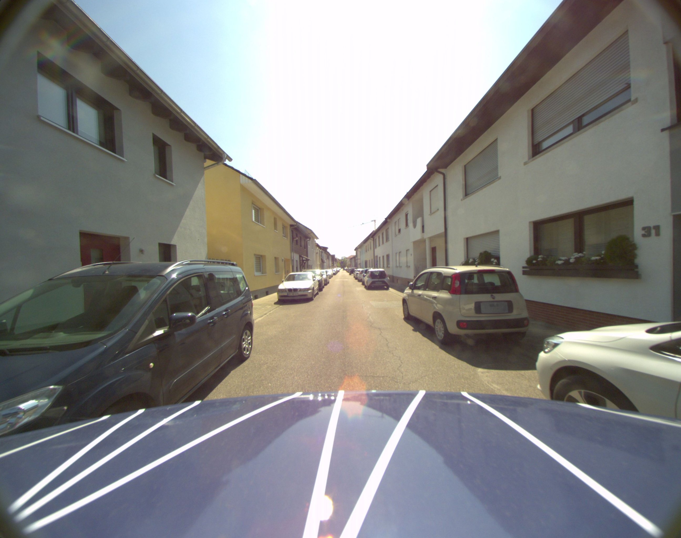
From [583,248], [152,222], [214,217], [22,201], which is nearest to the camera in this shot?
[22,201]

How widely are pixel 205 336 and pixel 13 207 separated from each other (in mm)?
3610

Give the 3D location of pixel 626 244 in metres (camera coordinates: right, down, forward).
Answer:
(5.29, -0.50, 4.45)

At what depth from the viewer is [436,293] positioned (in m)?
5.39

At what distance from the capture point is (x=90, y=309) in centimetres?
297

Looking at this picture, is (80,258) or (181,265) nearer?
(80,258)

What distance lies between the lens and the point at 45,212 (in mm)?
3894

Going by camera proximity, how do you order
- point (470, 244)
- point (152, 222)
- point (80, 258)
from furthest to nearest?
point (470, 244)
point (152, 222)
point (80, 258)

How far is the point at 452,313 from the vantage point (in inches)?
172

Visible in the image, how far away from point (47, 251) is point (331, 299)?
10155 millimetres

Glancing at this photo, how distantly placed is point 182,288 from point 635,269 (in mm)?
6849

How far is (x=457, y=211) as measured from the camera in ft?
32.5

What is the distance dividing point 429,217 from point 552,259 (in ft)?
24.8

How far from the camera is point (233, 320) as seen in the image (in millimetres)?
3826

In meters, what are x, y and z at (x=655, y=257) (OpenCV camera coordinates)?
(4.83, -0.22, 3.68)

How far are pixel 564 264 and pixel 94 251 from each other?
10.4 metres

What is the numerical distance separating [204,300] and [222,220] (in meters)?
9.02

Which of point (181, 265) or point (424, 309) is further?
point (181, 265)

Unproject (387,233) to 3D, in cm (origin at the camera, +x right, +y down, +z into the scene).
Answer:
(507, -426, 2656)

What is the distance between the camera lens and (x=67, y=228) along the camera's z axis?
420 centimetres

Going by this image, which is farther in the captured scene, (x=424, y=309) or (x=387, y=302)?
(x=387, y=302)

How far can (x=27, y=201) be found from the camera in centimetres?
367

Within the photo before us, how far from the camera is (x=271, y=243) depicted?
15.5m
